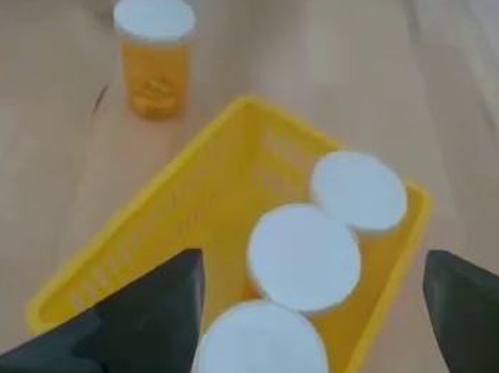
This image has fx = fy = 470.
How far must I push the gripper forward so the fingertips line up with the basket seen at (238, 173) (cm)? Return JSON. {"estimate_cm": 16.9}
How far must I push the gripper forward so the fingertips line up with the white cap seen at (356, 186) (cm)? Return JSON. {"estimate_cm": 11.5}
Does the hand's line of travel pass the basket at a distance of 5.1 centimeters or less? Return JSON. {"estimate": true}
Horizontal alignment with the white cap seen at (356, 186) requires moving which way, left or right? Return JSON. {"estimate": "right"}
